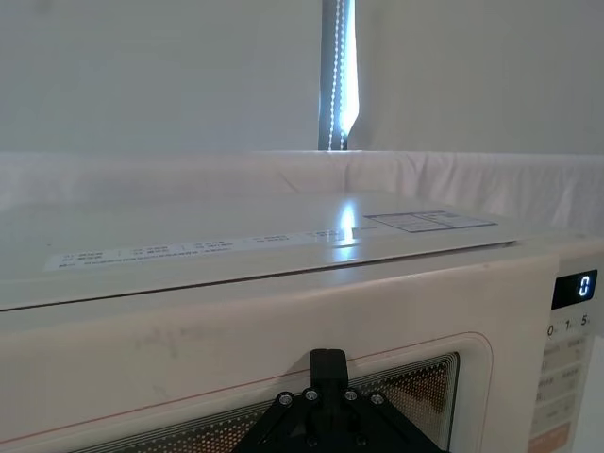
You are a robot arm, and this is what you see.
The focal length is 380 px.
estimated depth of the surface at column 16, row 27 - 568 millimetres
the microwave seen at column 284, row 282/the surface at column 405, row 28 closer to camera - the microwave seen at column 284, row 282
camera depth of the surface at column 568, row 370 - 282 millimetres
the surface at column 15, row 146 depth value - 591 millimetres
